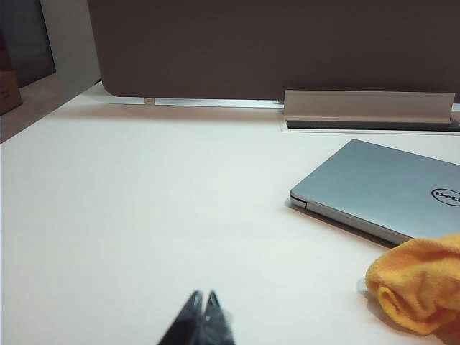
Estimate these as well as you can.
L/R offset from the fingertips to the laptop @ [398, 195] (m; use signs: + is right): +0.206
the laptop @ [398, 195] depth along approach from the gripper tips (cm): 27.6
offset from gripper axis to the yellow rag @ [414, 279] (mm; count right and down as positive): +151, +123
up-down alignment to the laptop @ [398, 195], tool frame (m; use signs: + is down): +0.140
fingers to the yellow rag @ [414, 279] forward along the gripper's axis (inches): 4.9
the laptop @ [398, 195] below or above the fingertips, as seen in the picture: above
